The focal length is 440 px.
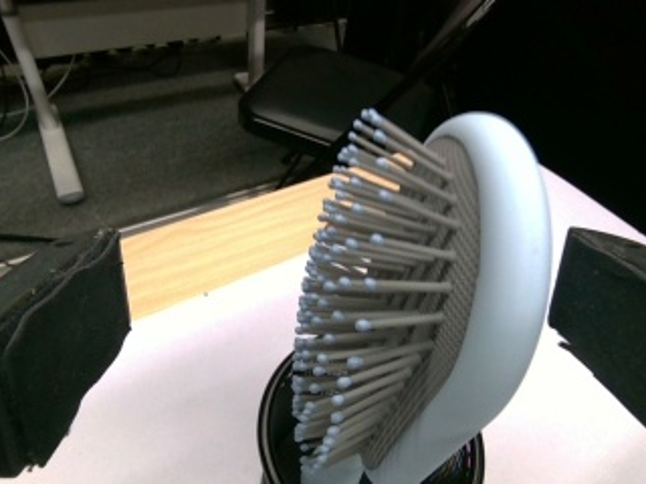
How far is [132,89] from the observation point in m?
1.634

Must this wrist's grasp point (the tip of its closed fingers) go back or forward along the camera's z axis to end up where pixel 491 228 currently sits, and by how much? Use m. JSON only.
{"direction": "back", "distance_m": 0.036}

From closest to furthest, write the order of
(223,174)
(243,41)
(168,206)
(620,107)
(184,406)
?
(184,406) → (620,107) → (168,206) → (223,174) → (243,41)

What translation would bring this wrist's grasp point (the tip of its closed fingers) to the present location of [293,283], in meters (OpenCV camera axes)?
(-0.029, 0.030, 0.228)

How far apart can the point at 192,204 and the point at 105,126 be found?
0.498 meters

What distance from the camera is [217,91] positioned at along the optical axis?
1.703 metres

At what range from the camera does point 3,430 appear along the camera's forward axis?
0.195 ft

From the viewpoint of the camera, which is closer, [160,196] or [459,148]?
[459,148]

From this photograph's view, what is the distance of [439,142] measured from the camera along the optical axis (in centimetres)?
9.9

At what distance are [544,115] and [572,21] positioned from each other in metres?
0.217

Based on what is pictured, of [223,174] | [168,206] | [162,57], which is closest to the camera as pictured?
[168,206]

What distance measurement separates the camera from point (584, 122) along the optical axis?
3.411 ft

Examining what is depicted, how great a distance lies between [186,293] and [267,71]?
0.800 meters

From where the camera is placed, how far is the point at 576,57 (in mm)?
1024

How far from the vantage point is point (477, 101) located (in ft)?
4.259

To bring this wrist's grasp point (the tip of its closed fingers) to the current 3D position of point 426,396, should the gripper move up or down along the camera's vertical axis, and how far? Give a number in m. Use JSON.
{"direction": "down", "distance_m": 0.029}

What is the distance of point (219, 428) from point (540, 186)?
0.786ft

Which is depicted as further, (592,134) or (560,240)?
(592,134)

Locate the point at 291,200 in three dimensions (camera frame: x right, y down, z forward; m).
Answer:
(-0.031, -0.041, 0.434)

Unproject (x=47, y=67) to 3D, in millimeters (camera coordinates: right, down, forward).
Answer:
(-1008, -639, 1561)

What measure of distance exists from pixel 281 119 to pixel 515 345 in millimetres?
867

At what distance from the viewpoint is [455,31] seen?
65.7 cm

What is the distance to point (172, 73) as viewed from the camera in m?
1.752

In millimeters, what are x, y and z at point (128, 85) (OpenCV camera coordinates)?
(-747, -600, 1651)

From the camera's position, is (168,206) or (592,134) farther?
(168,206)

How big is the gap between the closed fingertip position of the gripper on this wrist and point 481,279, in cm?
4.2

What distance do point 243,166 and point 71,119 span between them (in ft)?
2.055
